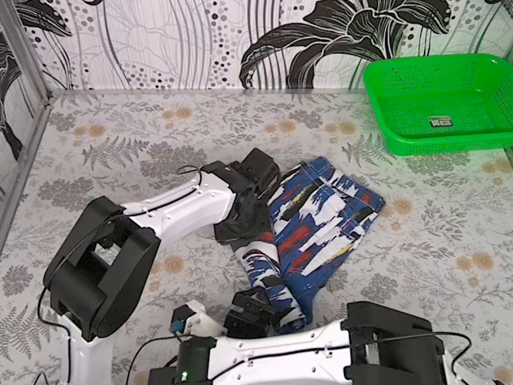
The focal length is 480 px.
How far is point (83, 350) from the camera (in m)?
0.55
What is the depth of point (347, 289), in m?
0.90
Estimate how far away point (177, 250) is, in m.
0.96
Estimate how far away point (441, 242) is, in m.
0.97
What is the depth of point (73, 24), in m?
1.11
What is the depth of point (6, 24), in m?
1.08
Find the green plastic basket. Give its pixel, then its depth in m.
(423, 105), 1.202 m
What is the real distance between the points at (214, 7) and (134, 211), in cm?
66.6
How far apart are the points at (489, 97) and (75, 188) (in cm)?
102.9
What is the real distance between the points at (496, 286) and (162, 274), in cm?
64.0
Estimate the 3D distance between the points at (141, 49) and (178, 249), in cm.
51.0
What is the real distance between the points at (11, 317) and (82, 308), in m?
0.48
